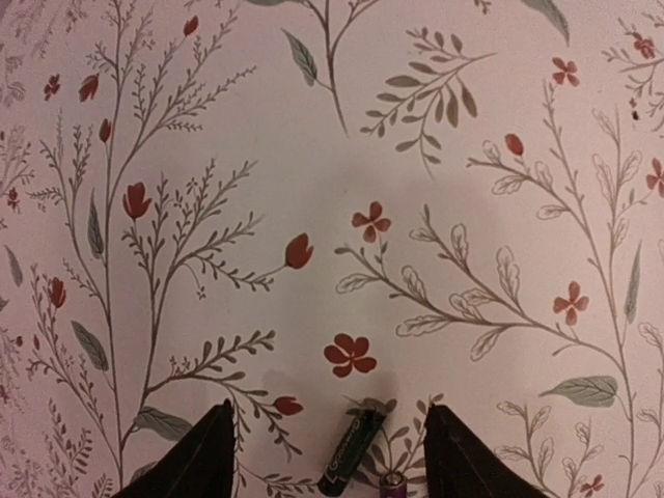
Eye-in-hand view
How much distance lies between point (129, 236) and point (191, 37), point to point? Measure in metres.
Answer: Just about 0.089m.
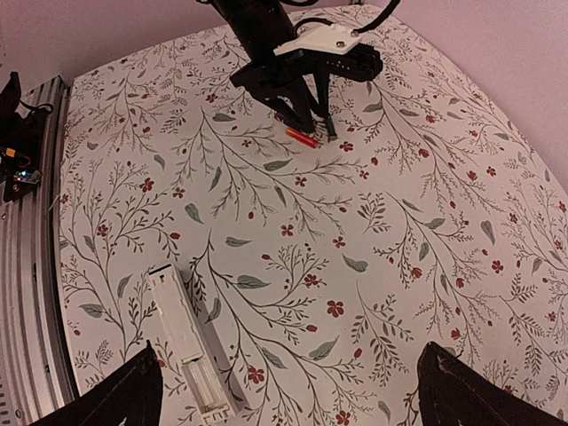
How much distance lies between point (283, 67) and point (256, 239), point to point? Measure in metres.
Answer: Just about 0.173m.
